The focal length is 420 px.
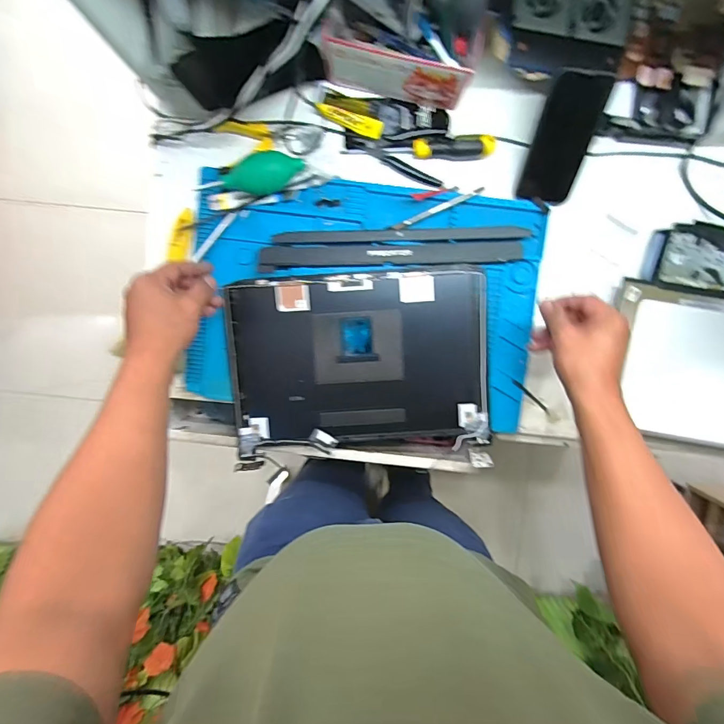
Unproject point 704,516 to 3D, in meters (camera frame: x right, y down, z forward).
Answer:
(0.984, 0.443, 1.201)

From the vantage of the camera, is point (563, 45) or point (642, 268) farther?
point (642, 268)

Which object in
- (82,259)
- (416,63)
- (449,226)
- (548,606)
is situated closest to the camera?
(416,63)

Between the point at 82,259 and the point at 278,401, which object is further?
the point at 82,259

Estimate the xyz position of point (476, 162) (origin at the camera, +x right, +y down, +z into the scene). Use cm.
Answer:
(15.3, -26.7, 56.0)

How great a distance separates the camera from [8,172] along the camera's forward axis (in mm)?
1332

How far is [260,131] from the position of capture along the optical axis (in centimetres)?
55.0

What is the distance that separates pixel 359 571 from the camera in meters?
0.306

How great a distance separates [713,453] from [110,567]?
79.4cm

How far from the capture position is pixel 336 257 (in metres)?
0.575

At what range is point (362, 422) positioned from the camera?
60.2 cm

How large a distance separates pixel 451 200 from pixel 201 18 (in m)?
0.364

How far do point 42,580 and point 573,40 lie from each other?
73.9 cm

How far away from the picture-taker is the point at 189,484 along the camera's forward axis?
1.383 m

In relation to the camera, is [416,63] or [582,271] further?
[582,271]

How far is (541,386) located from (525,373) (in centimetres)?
3.2

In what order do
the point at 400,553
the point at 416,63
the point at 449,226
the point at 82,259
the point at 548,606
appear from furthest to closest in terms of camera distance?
the point at 82,259
the point at 548,606
the point at 449,226
the point at 416,63
the point at 400,553

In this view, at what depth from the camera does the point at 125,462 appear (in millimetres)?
372

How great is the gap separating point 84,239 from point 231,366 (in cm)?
134.9

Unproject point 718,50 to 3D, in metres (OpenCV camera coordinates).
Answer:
(0.449, -0.393, 0.527)

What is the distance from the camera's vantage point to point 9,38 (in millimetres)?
1449

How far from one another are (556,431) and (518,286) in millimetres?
214

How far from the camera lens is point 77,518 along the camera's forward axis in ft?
1.074
